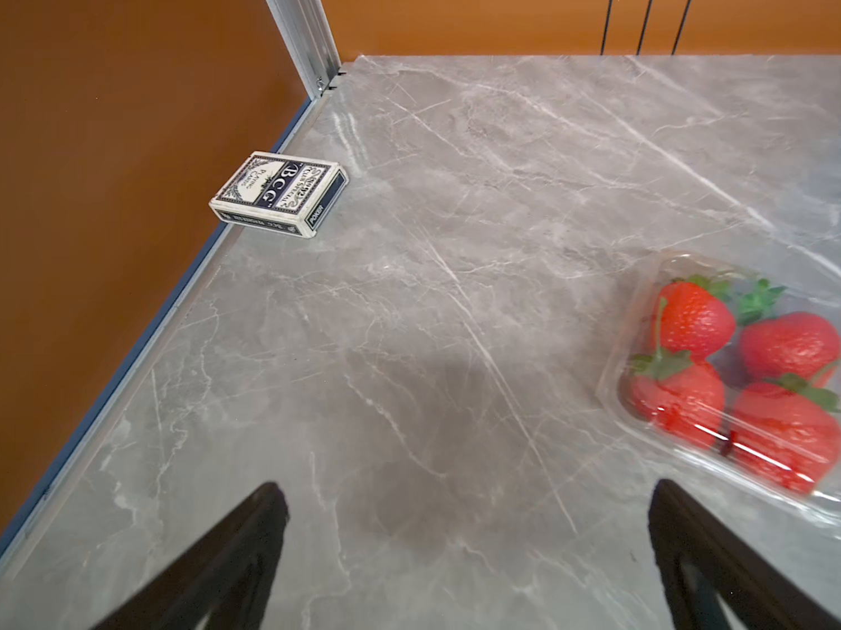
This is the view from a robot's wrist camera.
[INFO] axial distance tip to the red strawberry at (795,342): 83 mm.
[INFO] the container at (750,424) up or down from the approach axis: Down.
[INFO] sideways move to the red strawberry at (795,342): Right: 151 mm.
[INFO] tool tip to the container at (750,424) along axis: 53 mm.
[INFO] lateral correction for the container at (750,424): Right.
